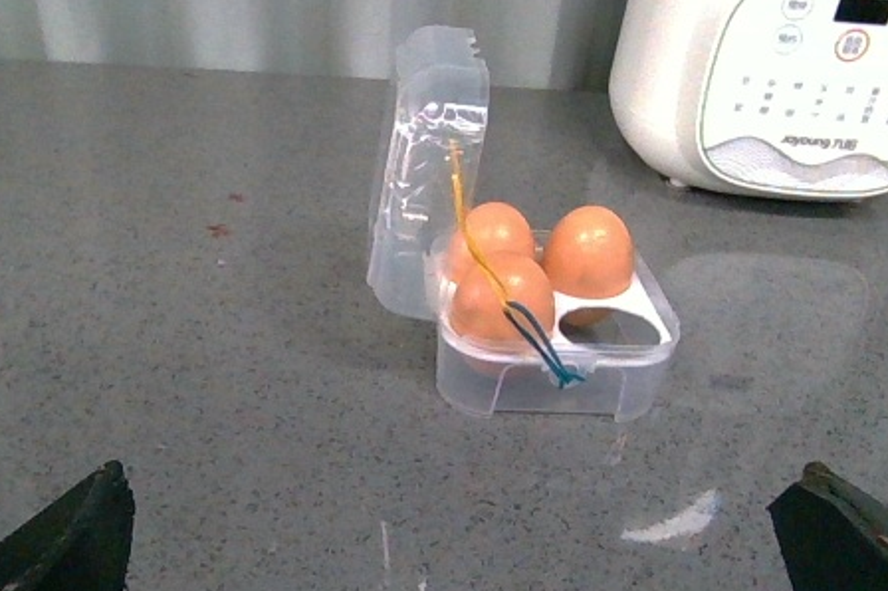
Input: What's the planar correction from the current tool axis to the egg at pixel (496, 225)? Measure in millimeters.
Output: Right by 41 mm, down by 66 mm
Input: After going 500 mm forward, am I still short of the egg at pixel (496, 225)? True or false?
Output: False
